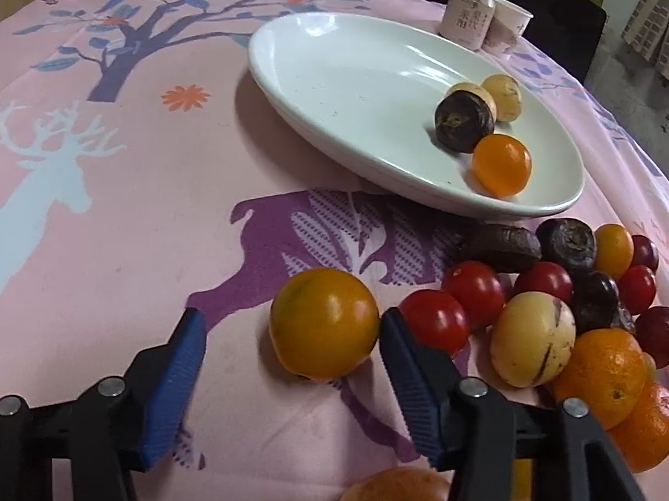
Turn the photo upside down with a half-turn. Is the dark fruit at column 464, row 118 then to the right or left of the orange tomato at column 324, row 315?
left

Suppose the orange tomato at column 324, row 315 stays put and the dark fruit at column 464, row 118 gets nudged away from it. Seen from the camera, does the dark fruit at column 464, row 118 slide left or right?
right

